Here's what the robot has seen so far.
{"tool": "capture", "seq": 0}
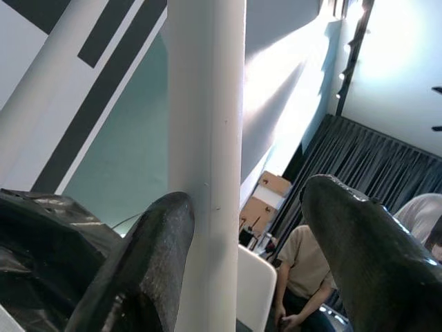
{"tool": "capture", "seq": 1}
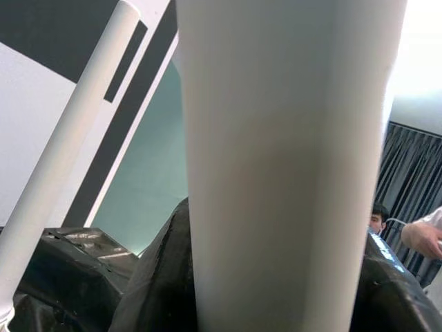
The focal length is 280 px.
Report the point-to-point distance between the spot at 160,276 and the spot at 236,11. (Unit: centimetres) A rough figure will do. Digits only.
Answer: 5
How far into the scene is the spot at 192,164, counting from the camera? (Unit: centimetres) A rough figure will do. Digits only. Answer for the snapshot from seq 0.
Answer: 10
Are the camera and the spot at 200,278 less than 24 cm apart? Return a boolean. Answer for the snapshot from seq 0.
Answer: True
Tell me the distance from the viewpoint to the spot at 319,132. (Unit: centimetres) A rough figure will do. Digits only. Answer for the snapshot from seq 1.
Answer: 5
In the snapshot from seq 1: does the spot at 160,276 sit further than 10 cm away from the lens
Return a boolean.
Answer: False
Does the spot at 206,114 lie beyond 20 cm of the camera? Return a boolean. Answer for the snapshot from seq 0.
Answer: False
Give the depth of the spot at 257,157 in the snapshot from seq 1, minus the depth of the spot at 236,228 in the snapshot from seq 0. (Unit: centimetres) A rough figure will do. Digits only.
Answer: -6
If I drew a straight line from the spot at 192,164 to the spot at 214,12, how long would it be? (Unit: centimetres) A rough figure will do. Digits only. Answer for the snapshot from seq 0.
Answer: 5
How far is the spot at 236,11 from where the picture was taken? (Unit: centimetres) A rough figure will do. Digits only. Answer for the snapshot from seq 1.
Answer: 5
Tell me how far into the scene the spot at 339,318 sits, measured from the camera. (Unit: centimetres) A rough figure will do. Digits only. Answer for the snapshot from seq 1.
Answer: 6
